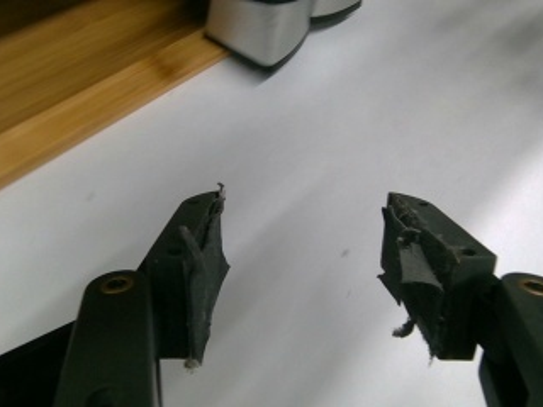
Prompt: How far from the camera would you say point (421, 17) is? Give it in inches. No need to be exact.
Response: 11 in.

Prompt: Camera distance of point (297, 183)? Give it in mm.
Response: 206 mm.

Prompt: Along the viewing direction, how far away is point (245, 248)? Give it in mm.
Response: 187 mm.

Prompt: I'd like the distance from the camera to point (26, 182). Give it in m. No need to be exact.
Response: 0.18 m.

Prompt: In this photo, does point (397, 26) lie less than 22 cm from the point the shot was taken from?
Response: Nope.

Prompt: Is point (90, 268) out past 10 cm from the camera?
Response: Yep.

